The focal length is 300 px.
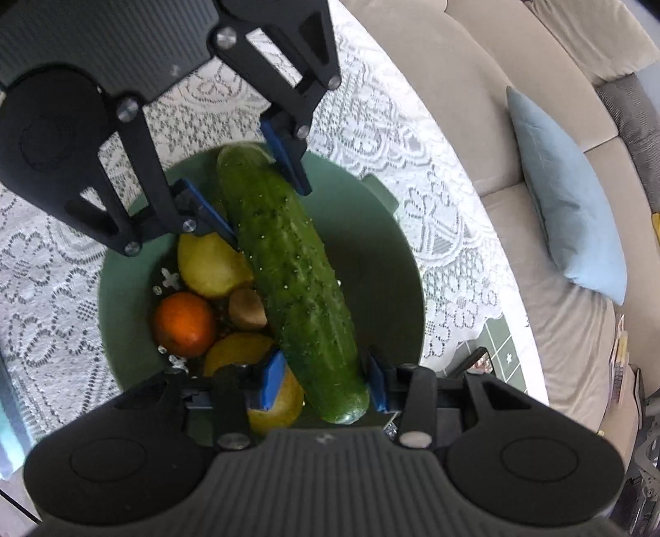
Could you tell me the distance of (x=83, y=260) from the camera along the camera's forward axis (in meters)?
0.182

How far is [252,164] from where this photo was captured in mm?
136

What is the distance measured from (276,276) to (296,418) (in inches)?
3.85

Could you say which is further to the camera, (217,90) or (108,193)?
(217,90)

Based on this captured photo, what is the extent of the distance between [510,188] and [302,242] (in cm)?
56.1

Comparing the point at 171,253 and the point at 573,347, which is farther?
the point at 573,347

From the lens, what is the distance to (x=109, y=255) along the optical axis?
0.429 ft

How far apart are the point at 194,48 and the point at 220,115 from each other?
0.219 m

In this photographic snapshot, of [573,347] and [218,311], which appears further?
[573,347]

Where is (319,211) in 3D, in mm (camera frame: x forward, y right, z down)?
(226, -4, -49)

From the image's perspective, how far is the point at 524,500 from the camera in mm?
34

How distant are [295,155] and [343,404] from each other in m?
0.113

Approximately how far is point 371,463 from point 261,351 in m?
0.131

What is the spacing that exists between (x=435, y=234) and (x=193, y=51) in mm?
321

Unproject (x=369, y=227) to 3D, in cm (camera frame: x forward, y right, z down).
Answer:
(21.5, 3.1, -3.6)

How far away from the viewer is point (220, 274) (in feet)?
0.594

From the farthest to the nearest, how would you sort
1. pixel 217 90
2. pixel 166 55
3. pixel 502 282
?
pixel 502 282, pixel 217 90, pixel 166 55

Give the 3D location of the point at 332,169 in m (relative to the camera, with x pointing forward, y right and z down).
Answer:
(0.197, 0.005, -0.072)

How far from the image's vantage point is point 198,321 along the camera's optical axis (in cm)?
17.4

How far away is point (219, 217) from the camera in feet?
0.424

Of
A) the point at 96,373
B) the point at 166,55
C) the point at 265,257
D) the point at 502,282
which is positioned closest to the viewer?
the point at 166,55

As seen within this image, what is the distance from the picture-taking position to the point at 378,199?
0.202 metres

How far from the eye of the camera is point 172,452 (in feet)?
0.159
